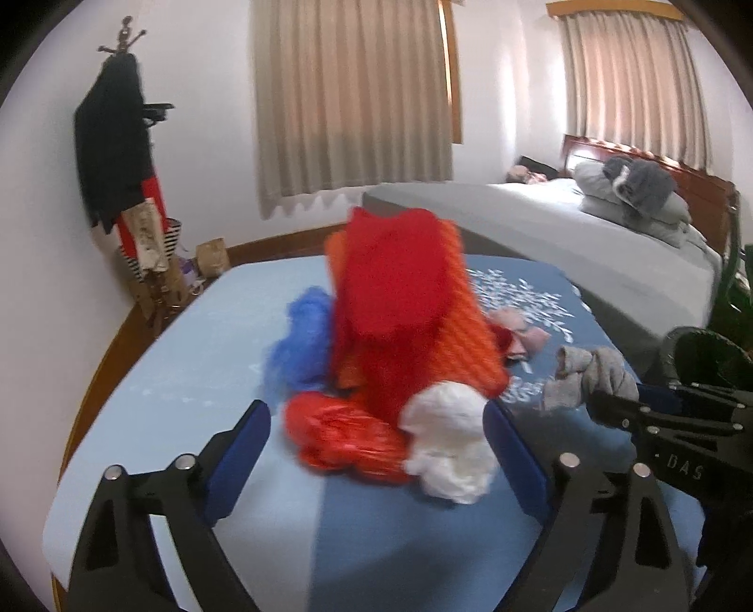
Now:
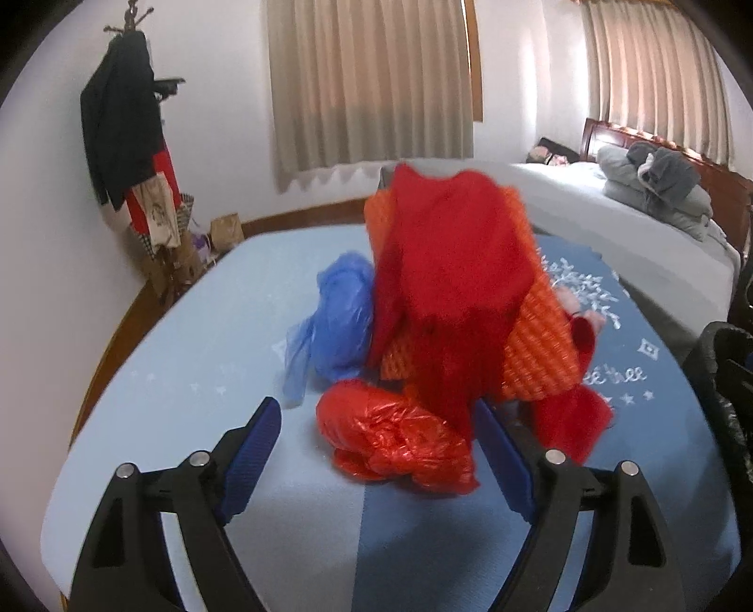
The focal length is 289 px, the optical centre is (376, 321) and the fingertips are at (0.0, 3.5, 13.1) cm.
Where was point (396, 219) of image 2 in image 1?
[348, 255]
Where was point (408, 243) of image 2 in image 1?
[355, 276]
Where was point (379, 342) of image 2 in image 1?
[335, 359]
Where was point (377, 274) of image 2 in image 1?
[335, 303]
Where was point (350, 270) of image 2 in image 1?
[312, 302]
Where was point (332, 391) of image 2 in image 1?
[296, 398]
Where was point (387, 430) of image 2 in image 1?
[335, 427]
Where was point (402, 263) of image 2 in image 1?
[349, 292]
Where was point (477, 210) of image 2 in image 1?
[414, 244]
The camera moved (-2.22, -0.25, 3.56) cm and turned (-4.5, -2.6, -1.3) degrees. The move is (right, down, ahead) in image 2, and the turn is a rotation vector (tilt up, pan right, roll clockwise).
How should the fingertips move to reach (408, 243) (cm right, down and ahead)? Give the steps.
In image 1: (355, 276)
Lens distortion: small
Corrected for the turn = (355, 276) rotated by (4.5, 2.6, 1.3) degrees = (369, 252)
Disparity in x = 369 - 408 = -39 px
Pixels from centre = 369 - 376 = -7 px
Depth = (focal length · move right - pixels from centre · move ahead) / disparity = (289 · (-2.22) - (-7) · 3.56) / (-39) = (-641.58 - (-24.92)) / (-39) = -616.66 / (-39) = 15.8 cm
Right of the camera = (x - centre x) · depth / focal length = (408 - 376) · 15.8 / 289 = 1.7 cm
Down from the camera = (y - centre y) · depth / focal length = (243 - 321) · 15.8 / 289 = -4.3 cm
Offset = (right, down, depth) - fingertips = (1.7, -4.3, 15.8) - (0.0, 3.5, 13.1) = (1.7, -7.8, 2.7) cm
Is that point where the fingertips would close? no
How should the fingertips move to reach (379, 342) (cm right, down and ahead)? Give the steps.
In image 1: (335, 359)
Lens distortion: small
Corrected for the turn = (335, 359) rotated by (4.5, 2.6, 1.3) degrees = (348, 335)
Disparity in x = 348 - 379 = -31 px
Pixels from centre = 348 - 376 = -28 px
Depth = (focal length · move right - pixels from centre · move ahead) / disparity = (289 · (-2.22) - (-28) · 3.56) / (-31) = (-641.58 - (-99.68)) / (-31) = -541.9 / (-31) = 17.5 cm
Right of the camera = (x - centre x) · depth / focal length = (379 - 376) · 17.5 / 289 = 0.2 cm
Down from the camera = (y - centre y) · depth / focal length = (342 - 321) · 17.5 / 289 = 1.3 cm
Offset = (right, down, depth) - fingertips = (0.2, 1.3, 17.5) - (0.0, 3.5, 13.1) = (0.2, -2.2, 4.4) cm
Is that point where the fingertips would close? no
